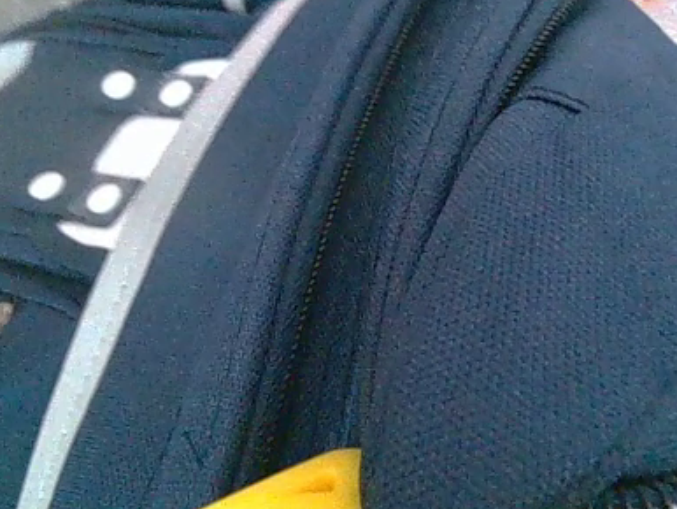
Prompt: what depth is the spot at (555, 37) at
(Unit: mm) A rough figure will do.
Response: 100

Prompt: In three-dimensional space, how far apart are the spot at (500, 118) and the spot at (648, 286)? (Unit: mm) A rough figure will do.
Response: 28

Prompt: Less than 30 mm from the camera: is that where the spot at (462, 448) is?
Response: No

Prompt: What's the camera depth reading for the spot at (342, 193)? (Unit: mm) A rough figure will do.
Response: 105

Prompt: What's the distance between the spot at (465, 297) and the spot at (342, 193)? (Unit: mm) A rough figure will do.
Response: 38

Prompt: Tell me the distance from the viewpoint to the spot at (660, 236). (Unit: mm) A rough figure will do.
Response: 78

